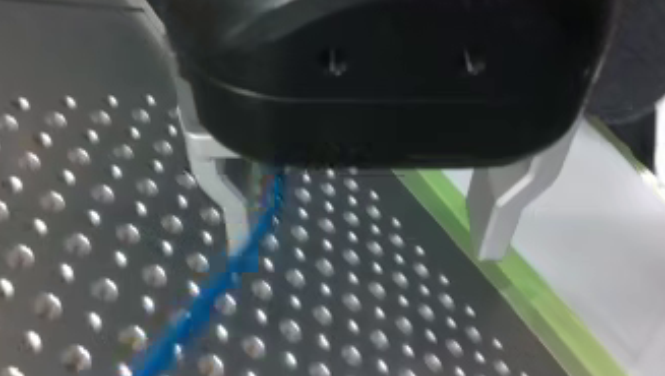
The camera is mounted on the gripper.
the point at <621, 342> z distance from camera - 392 millimeters
the point at <161, 322> z distance from camera - 211 millimeters
the point at <358, 364> z distance from camera - 246 millimeters
